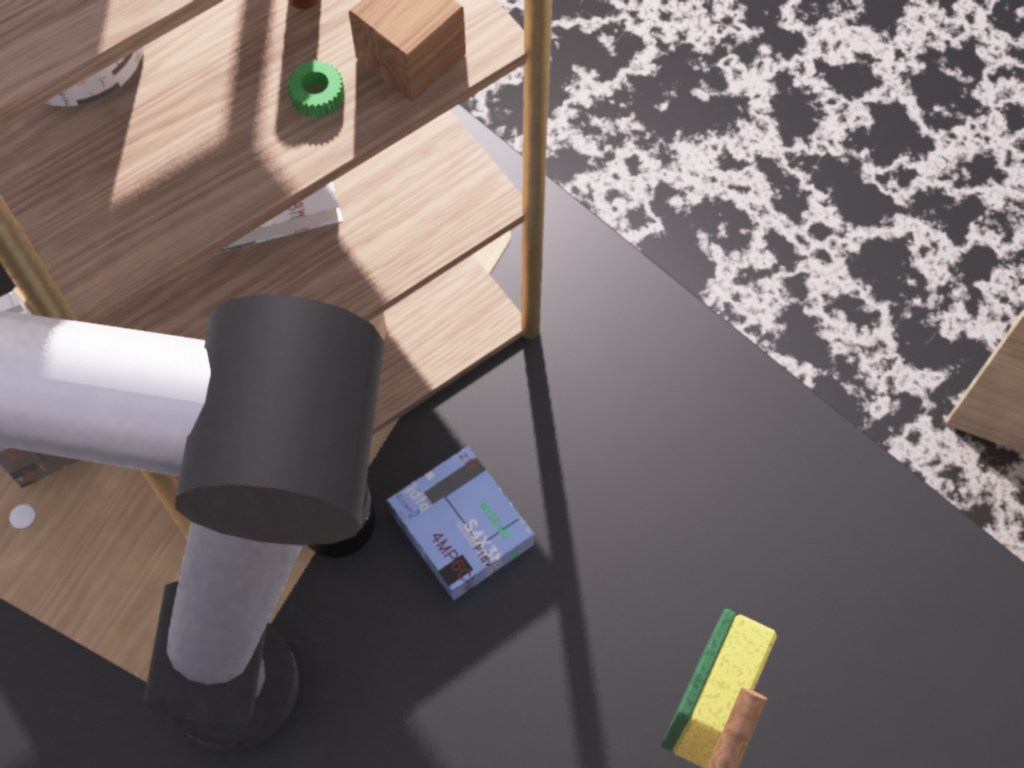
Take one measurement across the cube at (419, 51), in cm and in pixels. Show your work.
True size ~ 6.4 cm
Edge pixels: (354, 51), (465, 51)
Size in pixels = 465 - 354 = 111 px
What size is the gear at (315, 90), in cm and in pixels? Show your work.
True size ~ 3.2 cm
Edge pixels: (311, 62), (320, 115)
Size in pixels = sqrt((320 - 311)**2 + (115 - 62)**2) = 54 px
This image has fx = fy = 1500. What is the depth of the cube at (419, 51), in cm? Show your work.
Distance from the camera = focal length * true size / size in pixels = 1500 * 6.4 / 111 = 86.5 cm
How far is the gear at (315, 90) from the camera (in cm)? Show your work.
Distance from the camera = focal length * true size / size in pixels = 1500 * 3.2 / 54 = 88.9 cm
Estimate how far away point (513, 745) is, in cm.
110.2
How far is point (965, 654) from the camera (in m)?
1.129
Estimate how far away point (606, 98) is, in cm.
229.7
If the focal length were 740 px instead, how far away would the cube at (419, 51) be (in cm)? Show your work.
Distance from the camera = focal length * true size / size in pixels = 740 * 6.4 / 111 = 42.7 cm
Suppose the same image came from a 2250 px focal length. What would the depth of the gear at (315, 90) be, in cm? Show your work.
Distance from the camera = focal length * true size / size in pixels = 2250 * 3.2 / 54 = 133.3 cm
